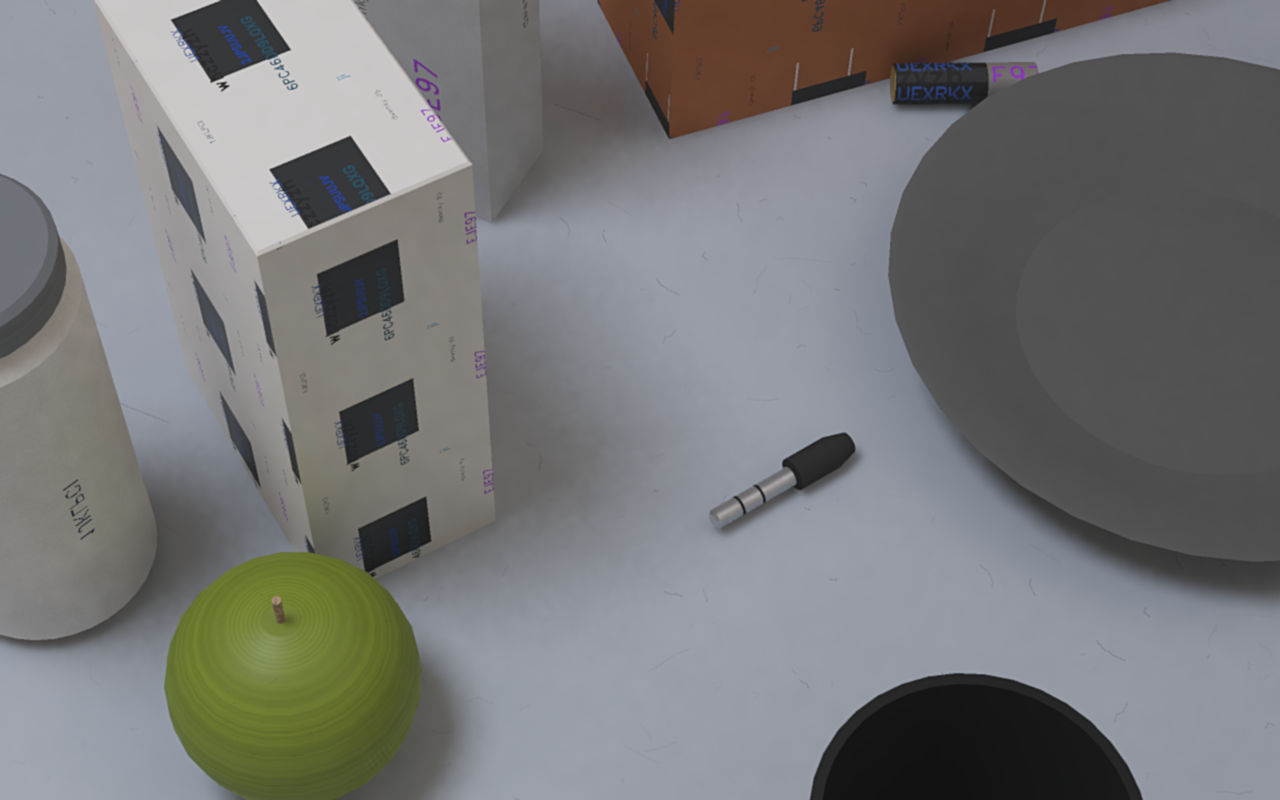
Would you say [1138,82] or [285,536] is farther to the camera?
[1138,82]

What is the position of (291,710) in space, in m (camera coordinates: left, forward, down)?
(0.090, 0.570, 0.080)

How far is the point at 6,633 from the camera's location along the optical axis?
2.092 ft

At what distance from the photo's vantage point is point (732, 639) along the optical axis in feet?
2.131

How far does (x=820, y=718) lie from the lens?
63.5cm

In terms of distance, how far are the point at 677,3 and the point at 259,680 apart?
0.877ft

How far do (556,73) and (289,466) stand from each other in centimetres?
23.0

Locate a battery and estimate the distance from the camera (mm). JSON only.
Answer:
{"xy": [954, 81], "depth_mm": 764}

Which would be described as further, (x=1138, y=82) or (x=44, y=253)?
(x=1138, y=82)

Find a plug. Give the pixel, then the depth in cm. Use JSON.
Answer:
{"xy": [788, 477], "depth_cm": 67.3}

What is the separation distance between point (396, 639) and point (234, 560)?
9.2 cm

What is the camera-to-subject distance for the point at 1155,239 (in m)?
0.736

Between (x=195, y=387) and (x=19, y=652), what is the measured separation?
0.104 meters

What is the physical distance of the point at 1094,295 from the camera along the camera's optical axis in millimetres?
722

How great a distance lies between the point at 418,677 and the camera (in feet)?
1.967

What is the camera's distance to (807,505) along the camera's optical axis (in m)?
0.677

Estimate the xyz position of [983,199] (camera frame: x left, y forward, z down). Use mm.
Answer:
(-114, 732, -67)

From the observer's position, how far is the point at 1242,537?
650mm

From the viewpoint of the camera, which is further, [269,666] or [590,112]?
[590,112]
